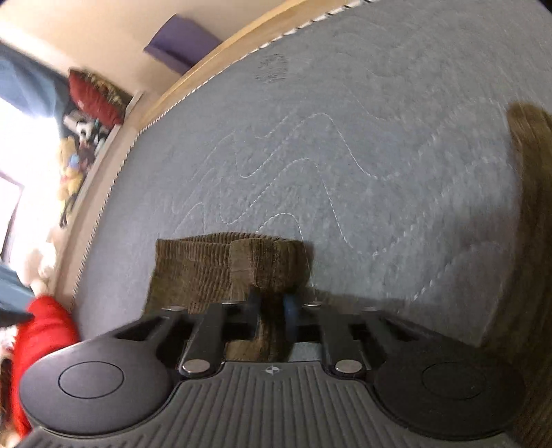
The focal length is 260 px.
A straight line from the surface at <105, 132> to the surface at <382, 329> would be 146.5 cm long.
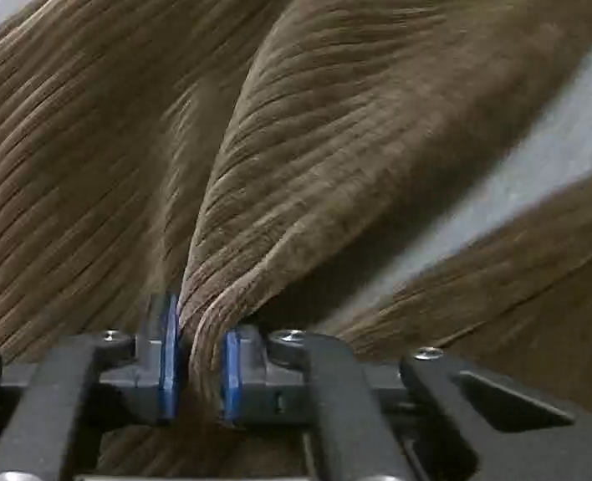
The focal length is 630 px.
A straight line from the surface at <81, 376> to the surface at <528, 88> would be 13.7 cm long.
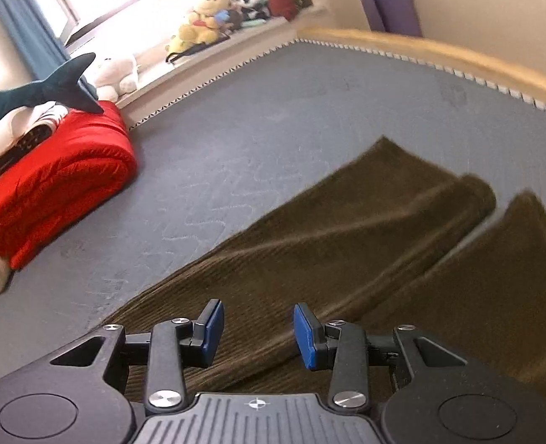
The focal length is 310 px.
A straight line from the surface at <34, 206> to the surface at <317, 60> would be 100.7 cm long.
